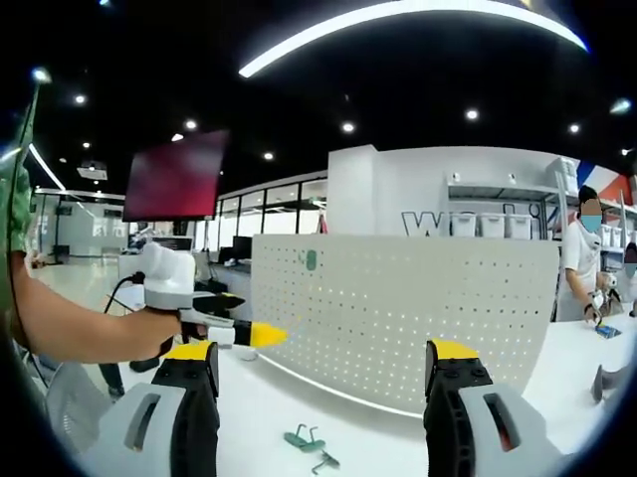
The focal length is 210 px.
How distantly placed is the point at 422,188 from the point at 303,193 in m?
2.484

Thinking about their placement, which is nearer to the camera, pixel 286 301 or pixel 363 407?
pixel 363 407

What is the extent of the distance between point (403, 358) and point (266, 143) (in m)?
4.134

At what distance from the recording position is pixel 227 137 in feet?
2.113

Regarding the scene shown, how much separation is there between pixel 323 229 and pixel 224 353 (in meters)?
2.463

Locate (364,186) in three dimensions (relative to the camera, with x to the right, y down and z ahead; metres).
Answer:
(0.582, -0.812, 2.739)

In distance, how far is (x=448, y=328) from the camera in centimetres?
29.3

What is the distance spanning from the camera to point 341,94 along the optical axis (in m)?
2.267

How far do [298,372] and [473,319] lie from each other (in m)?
0.430

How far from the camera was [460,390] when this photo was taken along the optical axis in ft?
0.177

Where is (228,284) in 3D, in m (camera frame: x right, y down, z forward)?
(-1.197, 0.498, 2.483)

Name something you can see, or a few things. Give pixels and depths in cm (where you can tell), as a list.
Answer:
- tag (311,260): 45.8 cm
- counter (259,397): 36.6 cm
- green hook assembly (304,438)

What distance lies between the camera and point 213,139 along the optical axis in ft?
2.099

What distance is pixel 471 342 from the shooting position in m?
0.265

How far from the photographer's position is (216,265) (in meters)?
2.709

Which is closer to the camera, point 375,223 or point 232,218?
point 375,223

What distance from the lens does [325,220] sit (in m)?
3.050

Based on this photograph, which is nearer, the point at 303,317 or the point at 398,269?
the point at 398,269
